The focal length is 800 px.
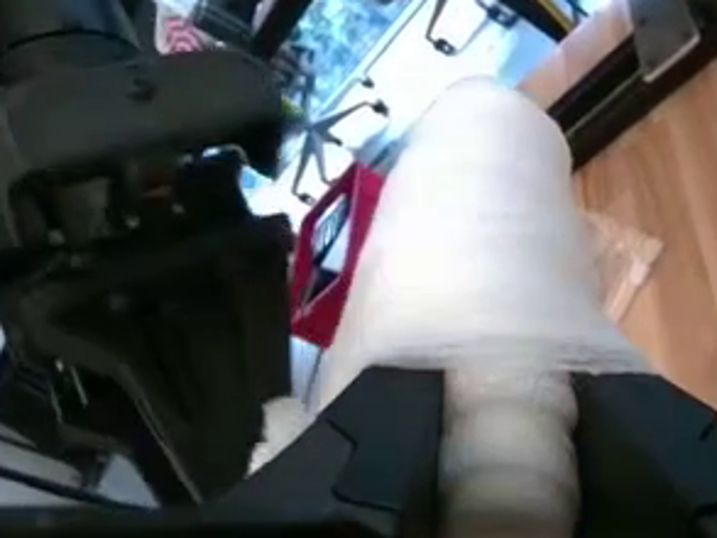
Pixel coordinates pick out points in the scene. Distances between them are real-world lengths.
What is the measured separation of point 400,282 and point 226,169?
0.09 metres

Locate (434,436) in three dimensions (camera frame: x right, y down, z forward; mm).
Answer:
(7, 16, 76)

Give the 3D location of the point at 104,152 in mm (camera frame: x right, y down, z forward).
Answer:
(-49, -23, 155)

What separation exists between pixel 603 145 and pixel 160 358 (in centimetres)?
50.9

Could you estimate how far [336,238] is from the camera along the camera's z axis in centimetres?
272.8

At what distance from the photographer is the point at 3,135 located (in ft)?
0.51

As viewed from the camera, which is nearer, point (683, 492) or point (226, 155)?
point (683, 492)

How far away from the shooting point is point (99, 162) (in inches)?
6.11

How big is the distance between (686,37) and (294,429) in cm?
48.2

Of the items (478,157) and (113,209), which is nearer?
(478,157)

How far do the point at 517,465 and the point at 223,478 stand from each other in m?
0.12

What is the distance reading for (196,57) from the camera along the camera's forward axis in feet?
0.57

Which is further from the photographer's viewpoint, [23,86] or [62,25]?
[62,25]

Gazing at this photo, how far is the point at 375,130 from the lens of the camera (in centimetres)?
336.6

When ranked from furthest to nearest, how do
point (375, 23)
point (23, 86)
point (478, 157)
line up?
point (375, 23), point (23, 86), point (478, 157)

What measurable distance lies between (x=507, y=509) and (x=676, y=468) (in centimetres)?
2.3

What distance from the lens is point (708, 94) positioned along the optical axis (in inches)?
21.06

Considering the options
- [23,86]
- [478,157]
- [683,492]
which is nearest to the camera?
[683,492]

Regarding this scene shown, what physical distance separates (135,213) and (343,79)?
136.38 inches

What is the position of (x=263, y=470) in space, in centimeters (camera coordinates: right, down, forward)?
(-0.8, 1.7, 6.7)

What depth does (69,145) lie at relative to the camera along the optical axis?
0.15 metres

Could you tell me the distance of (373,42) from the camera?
340.8 centimetres

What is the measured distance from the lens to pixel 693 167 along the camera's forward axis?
51.8cm
